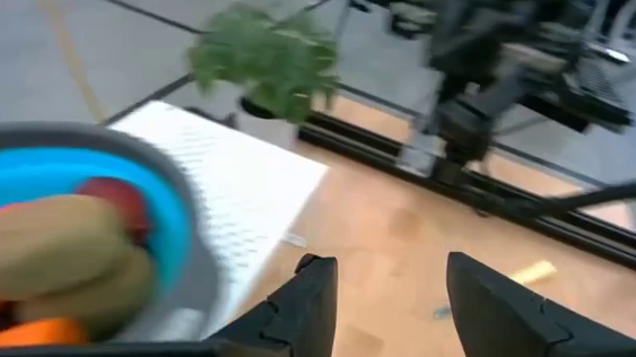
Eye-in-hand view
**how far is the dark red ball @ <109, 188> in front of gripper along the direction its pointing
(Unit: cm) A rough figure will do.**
About 13 cm

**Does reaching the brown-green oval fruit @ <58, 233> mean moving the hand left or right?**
Left

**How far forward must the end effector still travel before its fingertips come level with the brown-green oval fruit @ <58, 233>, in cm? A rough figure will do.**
About 6 cm

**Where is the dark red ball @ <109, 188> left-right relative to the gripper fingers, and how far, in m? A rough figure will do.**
0.17 m left

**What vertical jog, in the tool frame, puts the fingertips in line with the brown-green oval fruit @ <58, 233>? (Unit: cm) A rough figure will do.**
2 cm down

